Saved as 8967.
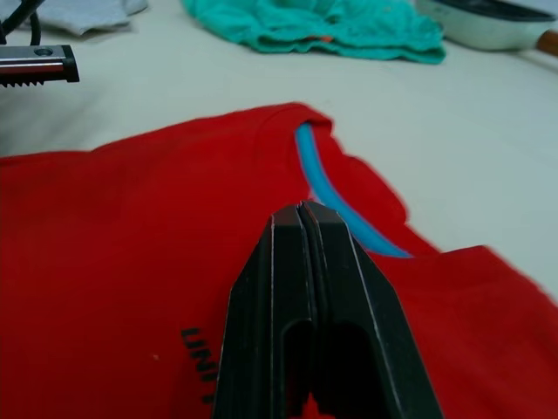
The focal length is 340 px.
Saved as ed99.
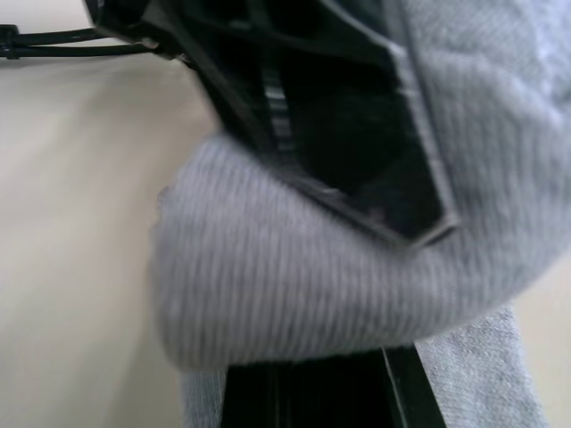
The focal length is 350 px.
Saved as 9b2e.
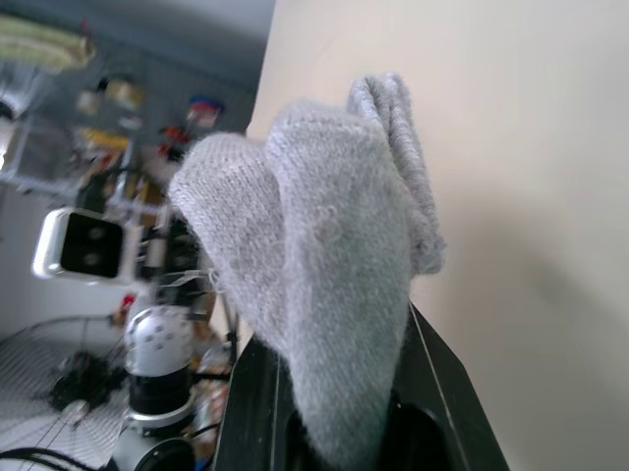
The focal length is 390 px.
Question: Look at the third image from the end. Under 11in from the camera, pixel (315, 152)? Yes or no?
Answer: Yes.

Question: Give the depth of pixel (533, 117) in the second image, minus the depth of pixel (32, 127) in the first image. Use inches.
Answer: -5.4

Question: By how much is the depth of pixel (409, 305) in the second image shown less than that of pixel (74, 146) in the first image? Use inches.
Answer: 5.0

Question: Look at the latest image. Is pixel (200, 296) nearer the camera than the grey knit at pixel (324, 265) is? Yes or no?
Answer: No.

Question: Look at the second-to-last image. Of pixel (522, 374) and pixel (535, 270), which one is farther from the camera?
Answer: pixel (522, 374)

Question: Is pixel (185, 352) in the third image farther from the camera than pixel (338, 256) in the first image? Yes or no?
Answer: Yes.

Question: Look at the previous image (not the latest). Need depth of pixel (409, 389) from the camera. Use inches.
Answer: 2.2

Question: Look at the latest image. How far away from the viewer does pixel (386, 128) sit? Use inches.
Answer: 3.2

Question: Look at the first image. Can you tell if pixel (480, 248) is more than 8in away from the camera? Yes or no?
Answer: No.

